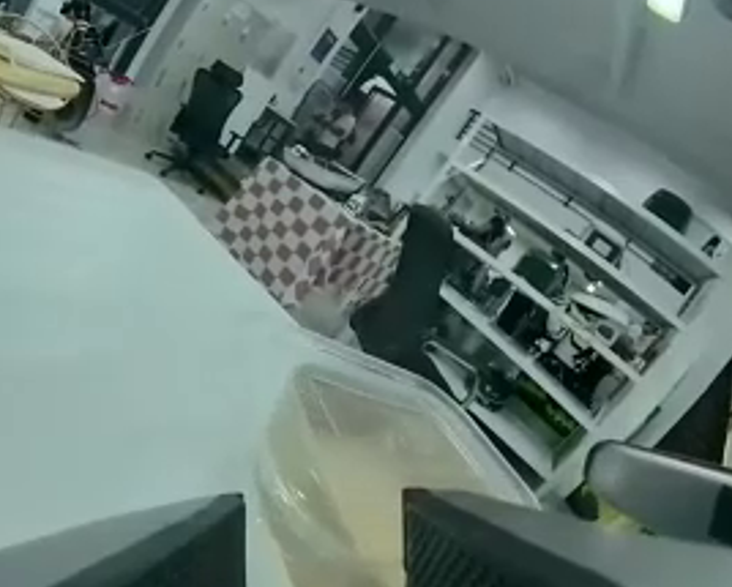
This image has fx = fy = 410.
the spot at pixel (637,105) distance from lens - 3.1 m
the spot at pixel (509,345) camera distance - 3.0 m
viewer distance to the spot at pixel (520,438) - 2.9 m
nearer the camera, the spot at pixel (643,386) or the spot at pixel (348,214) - the spot at pixel (348,214)
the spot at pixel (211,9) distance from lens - 3.7 m
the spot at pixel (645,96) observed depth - 3.0 m
